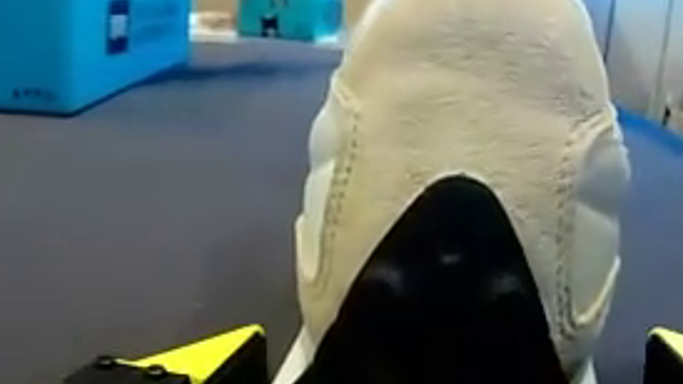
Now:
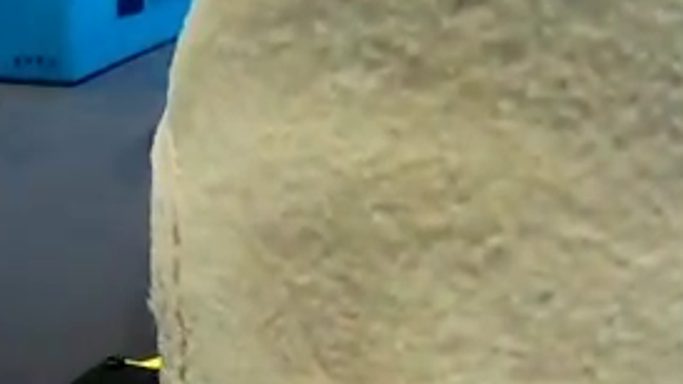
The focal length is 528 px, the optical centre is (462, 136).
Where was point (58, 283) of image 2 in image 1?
[101, 270]
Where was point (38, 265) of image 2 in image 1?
[79, 259]
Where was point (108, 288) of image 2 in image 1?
[146, 272]
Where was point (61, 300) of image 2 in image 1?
[106, 283]
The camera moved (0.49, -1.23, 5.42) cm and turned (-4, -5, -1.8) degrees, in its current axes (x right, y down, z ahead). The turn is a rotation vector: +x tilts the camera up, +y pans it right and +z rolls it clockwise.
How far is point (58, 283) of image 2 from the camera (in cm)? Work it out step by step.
Match in image 1: (101, 270)
Lens distortion: too large to triangulate
Depth by eye ~ 13.8 cm
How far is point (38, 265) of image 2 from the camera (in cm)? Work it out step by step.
Match in image 1: (79, 259)
Lens distortion: too large to triangulate
Depth by eye ~ 14.3 cm
